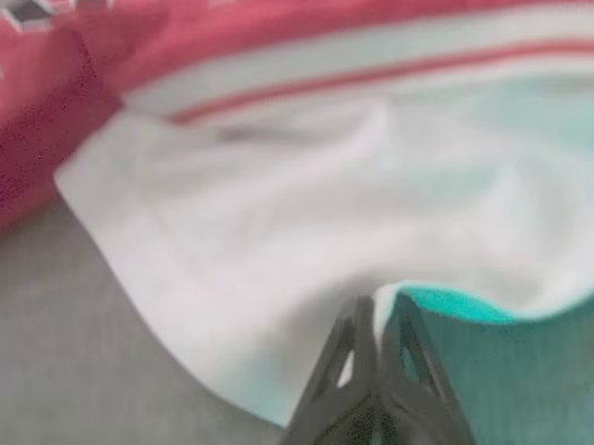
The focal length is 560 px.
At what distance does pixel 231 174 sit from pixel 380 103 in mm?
43

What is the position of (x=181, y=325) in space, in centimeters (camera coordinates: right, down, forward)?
(-2.5, 2.3, 12.5)

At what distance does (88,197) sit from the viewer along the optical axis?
0.16 meters

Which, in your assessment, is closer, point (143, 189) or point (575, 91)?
point (575, 91)

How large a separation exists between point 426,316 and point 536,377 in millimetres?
25

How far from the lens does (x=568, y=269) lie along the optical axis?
102 mm

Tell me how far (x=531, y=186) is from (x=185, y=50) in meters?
0.10

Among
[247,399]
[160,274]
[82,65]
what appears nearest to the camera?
[247,399]

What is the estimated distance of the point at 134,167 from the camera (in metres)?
0.16

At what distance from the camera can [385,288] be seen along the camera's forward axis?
4.29 inches

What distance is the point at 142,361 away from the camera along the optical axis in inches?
5.09

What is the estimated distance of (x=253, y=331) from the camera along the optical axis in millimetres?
115

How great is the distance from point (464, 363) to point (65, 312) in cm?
10.1

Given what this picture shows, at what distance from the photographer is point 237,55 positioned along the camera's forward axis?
0.15 m

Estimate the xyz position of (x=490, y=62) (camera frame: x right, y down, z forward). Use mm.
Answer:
(45, -38, 130)

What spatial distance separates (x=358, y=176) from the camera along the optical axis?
0.432 ft

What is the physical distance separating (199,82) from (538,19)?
87 mm

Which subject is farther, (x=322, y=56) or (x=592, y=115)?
(x=322, y=56)

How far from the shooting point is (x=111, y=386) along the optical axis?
128mm

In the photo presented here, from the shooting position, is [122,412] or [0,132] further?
[0,132]

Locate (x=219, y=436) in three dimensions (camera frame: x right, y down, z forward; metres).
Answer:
(-0.015, 0.042, 0.110)

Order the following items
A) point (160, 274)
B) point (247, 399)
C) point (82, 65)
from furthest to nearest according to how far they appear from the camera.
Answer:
point (82, 65), point (160, 274), point (247, 399)

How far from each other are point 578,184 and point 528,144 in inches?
0.59
